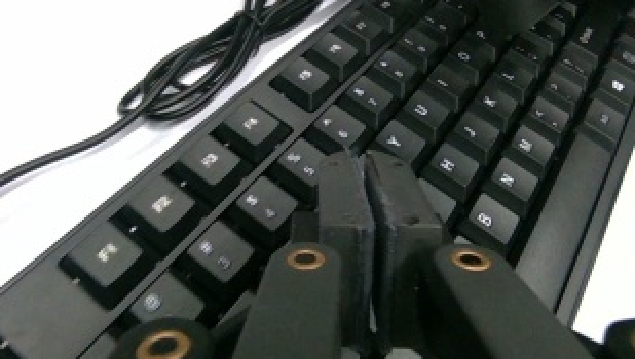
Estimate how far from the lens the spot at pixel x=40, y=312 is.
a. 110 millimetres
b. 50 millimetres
a.
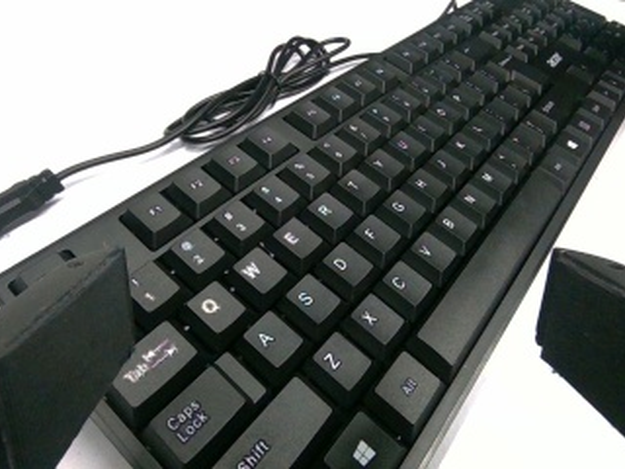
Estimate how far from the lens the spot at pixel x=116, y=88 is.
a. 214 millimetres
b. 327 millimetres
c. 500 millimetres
a.
